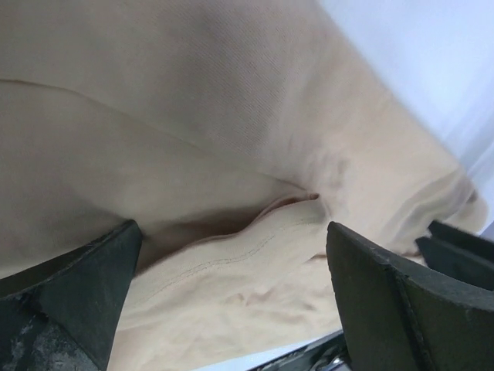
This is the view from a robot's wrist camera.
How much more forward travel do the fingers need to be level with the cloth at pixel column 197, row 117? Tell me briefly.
2.4 centimetres more.
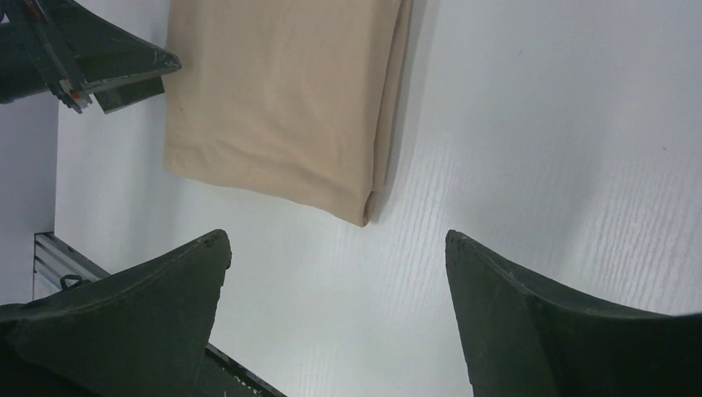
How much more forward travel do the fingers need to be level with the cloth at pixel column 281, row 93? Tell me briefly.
18.9 centimetres more.
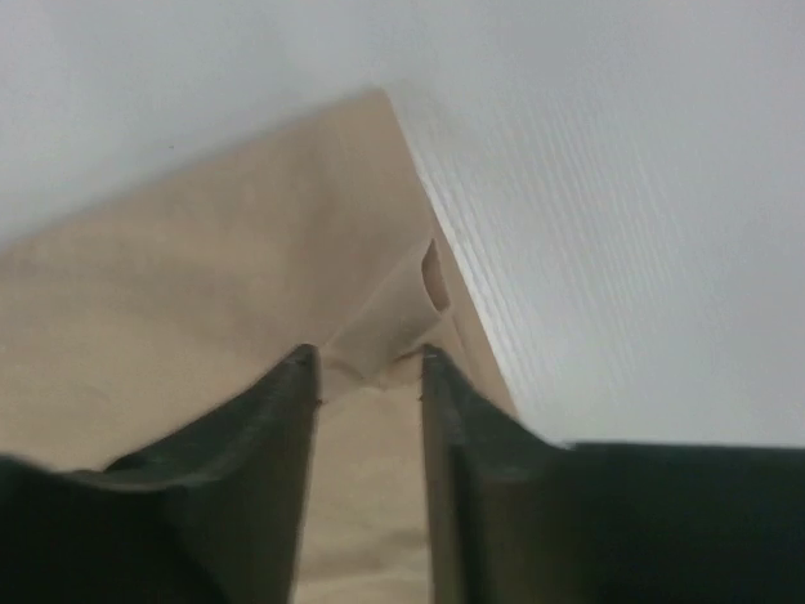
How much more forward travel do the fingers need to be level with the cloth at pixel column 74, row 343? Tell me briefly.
4.4 centimetres more.
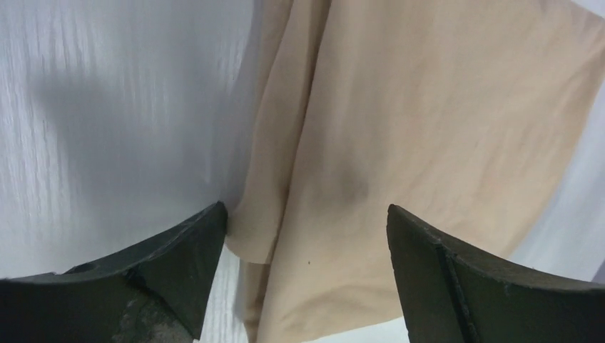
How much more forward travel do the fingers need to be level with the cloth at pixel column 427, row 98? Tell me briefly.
7.2 centimetres more.
